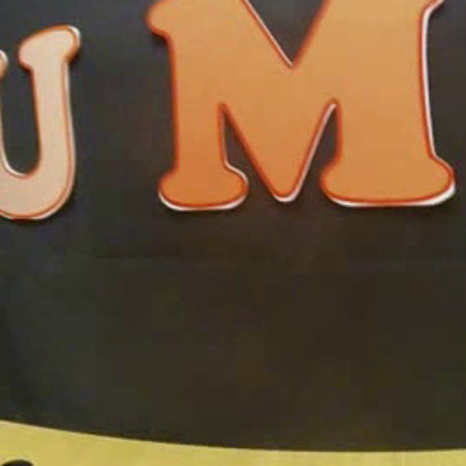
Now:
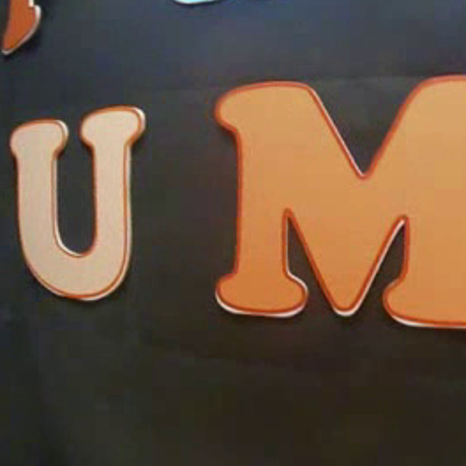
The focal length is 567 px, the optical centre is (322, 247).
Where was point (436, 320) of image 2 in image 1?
[375, 199]
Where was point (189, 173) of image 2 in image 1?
[125, 82]
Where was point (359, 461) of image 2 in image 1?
[315, 351]
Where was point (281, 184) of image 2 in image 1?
[214, 81]
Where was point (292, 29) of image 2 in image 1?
out of view
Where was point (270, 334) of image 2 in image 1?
[215, 228]
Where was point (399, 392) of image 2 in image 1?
[347, 277]
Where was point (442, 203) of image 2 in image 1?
[370, 86]
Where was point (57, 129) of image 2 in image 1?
out of view
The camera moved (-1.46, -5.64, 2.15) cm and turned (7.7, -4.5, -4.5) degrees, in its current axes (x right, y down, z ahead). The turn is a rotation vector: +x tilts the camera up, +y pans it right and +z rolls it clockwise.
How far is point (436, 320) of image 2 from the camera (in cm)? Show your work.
In image 1: (375, 199)
Lens distortion: too large to triangulate
Depth by eye ~ 61.5 cm
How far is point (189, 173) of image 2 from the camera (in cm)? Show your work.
In image 1: (125, 82)
Lens distortion: too large to triangulate
Depth by eye ~ 67.5 cm
